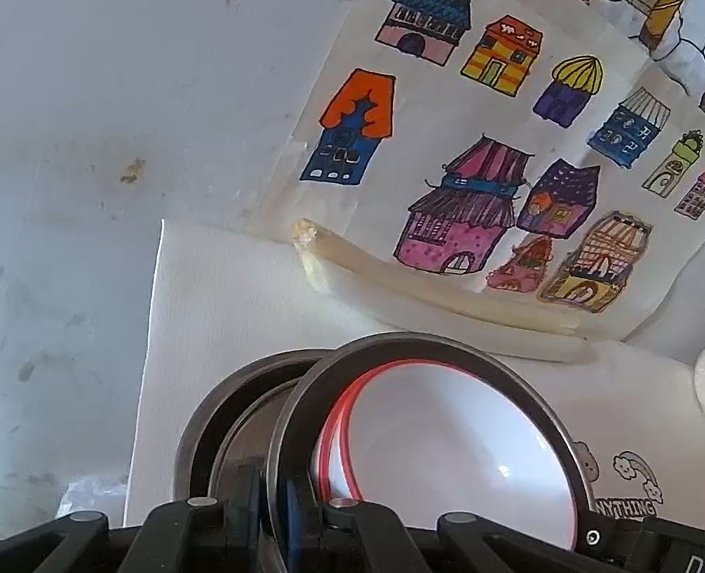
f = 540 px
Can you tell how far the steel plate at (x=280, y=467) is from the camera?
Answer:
0.136 m.
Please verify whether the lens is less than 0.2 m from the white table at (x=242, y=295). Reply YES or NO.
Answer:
NO.
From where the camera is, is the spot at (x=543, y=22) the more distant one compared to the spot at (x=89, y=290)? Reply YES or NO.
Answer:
NO.
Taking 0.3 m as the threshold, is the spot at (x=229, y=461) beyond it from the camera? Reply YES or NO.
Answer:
NO.
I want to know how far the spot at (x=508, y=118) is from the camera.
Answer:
0.317 m.
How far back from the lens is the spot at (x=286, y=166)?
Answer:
0.317 m.
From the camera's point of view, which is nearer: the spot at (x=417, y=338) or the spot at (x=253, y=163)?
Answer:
The spot at (x=417, y=338).
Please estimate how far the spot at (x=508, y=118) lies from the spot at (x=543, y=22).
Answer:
0.067 m.
